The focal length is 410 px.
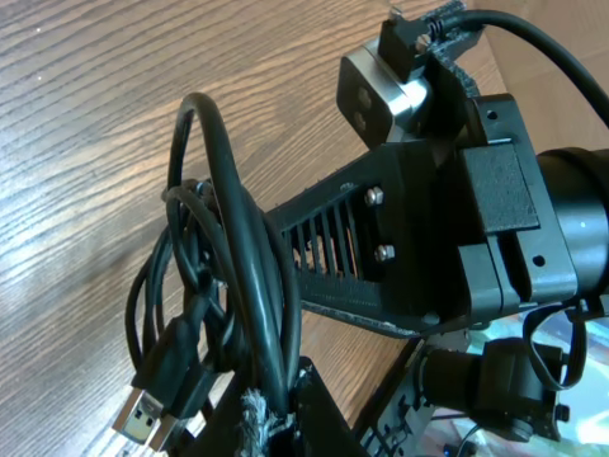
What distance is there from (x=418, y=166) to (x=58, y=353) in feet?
0.858

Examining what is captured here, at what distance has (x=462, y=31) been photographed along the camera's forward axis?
17.5 centimetres

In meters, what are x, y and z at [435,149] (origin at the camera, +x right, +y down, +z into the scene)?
(0.051, -0.031, 0.163)

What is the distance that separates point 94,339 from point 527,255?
27.9cm

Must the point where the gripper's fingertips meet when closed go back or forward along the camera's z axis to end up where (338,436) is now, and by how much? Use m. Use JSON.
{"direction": "back", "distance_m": 0.035}

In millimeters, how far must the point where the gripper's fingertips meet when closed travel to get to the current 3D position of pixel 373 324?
59

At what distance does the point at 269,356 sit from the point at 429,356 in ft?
1.402

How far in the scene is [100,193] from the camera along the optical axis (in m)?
0.298

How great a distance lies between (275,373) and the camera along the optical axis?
3.00 inches

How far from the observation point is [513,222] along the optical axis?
116mm

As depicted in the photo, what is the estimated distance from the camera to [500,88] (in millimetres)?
774

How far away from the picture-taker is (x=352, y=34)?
20.05 inches

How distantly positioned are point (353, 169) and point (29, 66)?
259 mm

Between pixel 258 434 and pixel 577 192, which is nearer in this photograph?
pixel 258 434

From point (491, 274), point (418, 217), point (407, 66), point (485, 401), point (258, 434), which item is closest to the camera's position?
point (258, 434)

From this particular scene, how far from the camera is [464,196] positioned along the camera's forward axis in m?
0.125

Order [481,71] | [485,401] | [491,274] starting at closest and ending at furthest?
1. [491,274]
2. [485,401]
3. [481,71]

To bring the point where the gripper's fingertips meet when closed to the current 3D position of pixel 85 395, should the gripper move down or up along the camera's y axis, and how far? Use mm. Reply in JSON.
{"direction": "down", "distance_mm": 82}

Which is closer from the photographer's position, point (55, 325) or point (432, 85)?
point (432, 85)

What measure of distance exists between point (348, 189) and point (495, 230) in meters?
0.052

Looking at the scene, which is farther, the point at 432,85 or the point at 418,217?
the point at 432,85

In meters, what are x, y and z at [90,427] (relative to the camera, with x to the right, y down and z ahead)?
(-0.148, 0.138, 0.276)

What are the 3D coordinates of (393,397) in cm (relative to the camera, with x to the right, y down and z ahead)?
(9.4, 18.0, 44.0)

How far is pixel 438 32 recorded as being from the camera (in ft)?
0.564

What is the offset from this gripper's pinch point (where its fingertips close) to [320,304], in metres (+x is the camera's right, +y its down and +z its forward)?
(0.011, -0.008, 0.047)

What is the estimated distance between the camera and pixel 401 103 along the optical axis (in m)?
0.172

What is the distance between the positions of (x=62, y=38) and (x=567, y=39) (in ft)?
2.446
